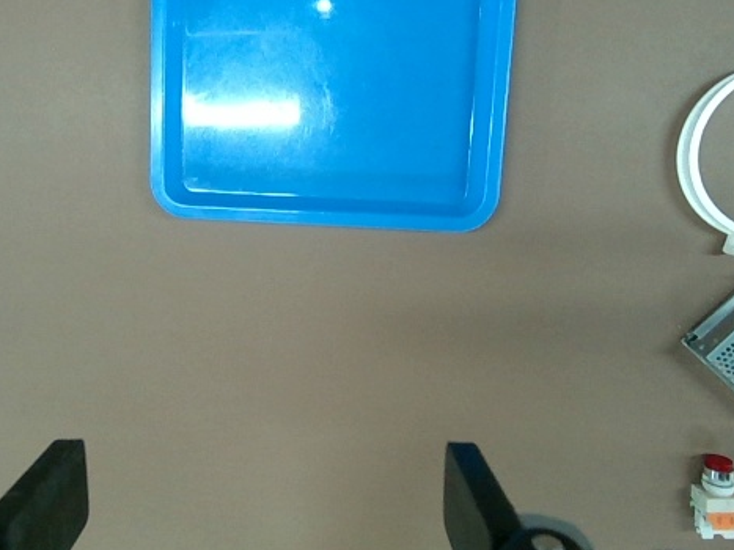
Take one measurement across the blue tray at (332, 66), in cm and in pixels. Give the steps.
Real size: about 32.9 cm
Edge pixels: (153, 74), (507, 85)
Apparent size = sqrt((507 - 153)^2 + (85 - 74)^2) = 354 px
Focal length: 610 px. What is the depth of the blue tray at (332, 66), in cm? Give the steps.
Distance = focal length * real size / apparent size = 610 * 32.9 / 354 = 56.7 cm
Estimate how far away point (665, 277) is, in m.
0.596
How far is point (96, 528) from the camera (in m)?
0.682
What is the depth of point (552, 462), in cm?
63.1
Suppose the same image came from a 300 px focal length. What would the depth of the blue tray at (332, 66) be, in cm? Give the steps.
Distance = focal length * real size / apparent size = 300 * 32.9 / 354 = 27.9 cm
